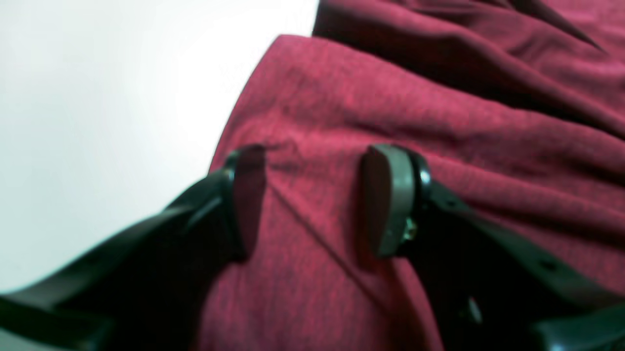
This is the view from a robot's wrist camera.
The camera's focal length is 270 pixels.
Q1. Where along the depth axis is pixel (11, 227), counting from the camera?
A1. 10.7 centimeters

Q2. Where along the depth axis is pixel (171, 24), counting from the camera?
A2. 13.2 centimeters

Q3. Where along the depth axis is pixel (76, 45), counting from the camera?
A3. 12.8 centimeters

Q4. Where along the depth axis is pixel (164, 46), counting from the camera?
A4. 12.9 centimeters

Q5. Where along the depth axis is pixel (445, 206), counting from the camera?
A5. 7.9 centimeters

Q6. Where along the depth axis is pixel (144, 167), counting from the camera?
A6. 11.5 centimeters

